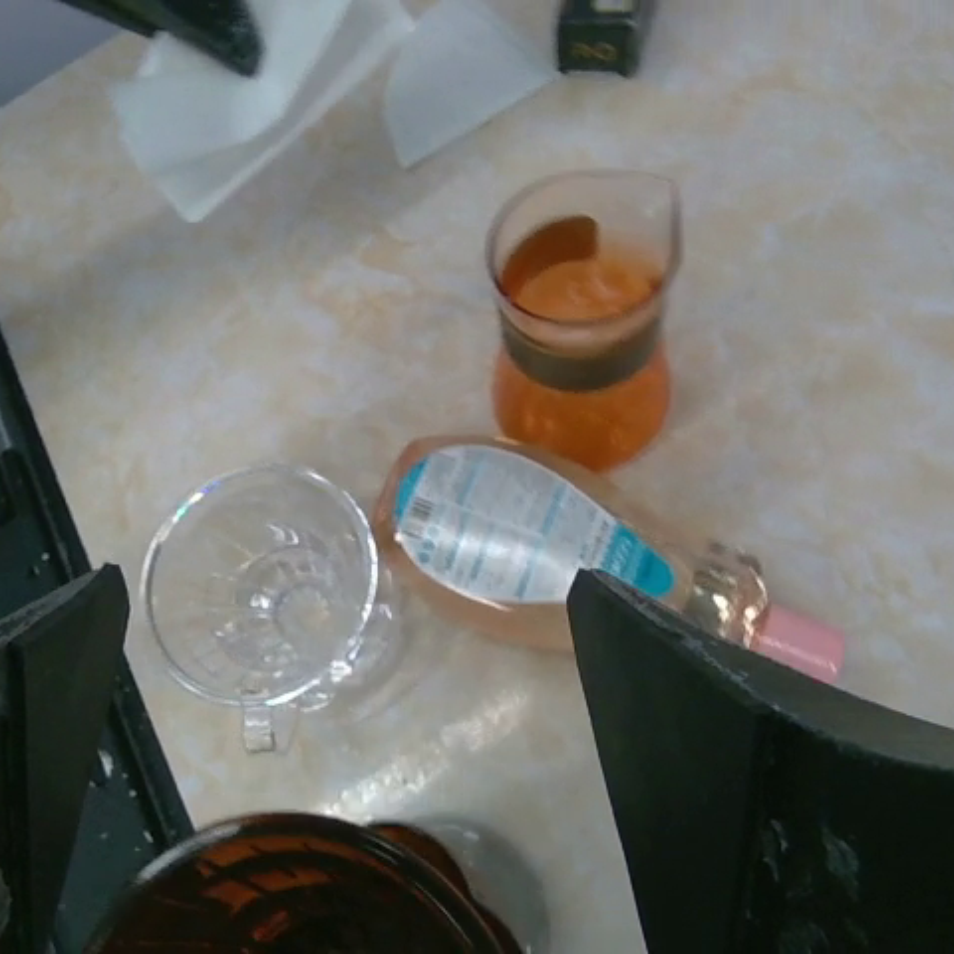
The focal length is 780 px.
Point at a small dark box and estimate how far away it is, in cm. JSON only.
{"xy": [599, 40], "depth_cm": 45.9}
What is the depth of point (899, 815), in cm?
6.0
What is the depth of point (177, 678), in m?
0.387
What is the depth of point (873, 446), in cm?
36.9
